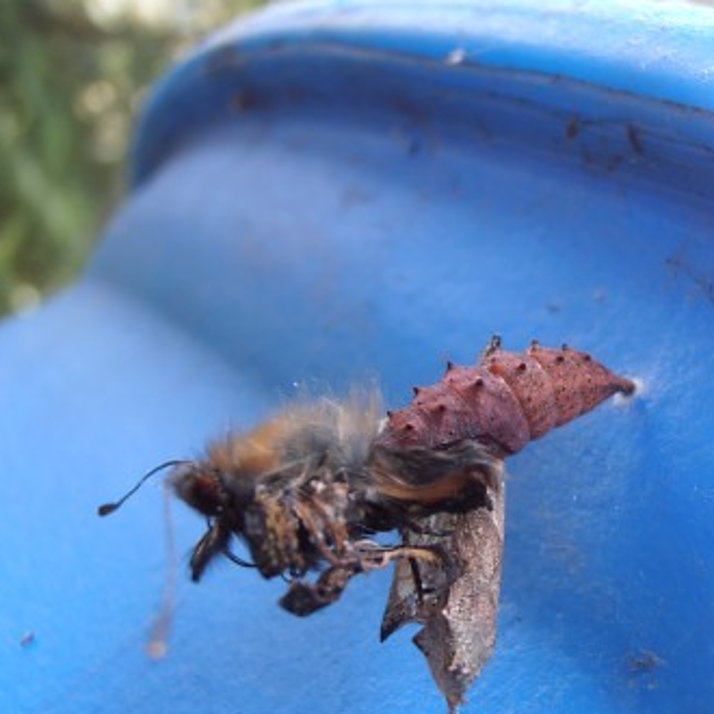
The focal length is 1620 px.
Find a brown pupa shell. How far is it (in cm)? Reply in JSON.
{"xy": [505, 399], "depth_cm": 8.2}
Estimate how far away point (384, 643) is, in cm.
8.5
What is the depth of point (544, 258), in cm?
9.2
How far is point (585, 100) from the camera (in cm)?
8.9
